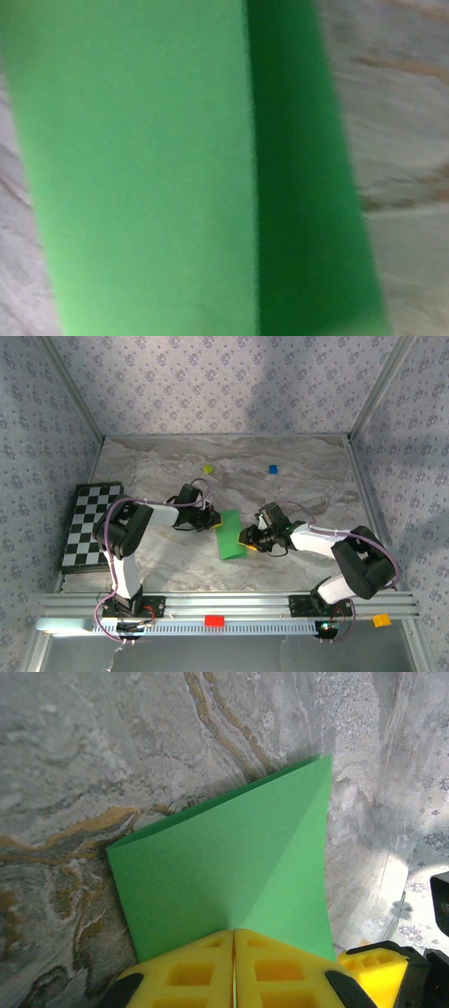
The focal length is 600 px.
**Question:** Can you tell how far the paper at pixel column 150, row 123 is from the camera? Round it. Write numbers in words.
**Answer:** twelve centimetres

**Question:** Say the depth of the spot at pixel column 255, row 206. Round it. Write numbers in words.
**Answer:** eleven centimetres

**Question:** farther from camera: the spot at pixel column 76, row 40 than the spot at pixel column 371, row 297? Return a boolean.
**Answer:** true

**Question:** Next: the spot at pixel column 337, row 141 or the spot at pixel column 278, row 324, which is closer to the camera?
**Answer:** the spot at pixel column 337, row 141

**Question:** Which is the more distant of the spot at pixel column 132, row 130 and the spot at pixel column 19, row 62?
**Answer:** the spot at pixel column 19, row 62

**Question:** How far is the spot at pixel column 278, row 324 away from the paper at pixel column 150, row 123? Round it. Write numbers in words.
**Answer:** five centimetres

